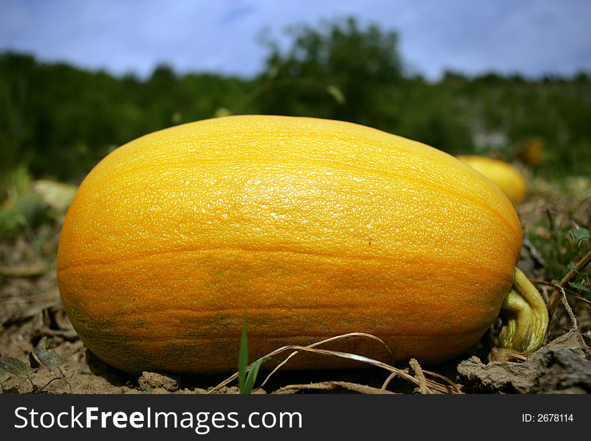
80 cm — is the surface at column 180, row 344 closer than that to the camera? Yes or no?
Yes
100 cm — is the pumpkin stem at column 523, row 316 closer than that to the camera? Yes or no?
Yes
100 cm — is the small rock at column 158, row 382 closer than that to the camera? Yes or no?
Yes
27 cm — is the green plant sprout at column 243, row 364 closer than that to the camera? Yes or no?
No
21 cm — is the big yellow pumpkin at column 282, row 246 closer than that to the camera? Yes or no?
No
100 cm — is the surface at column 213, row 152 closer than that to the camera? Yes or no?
Yes
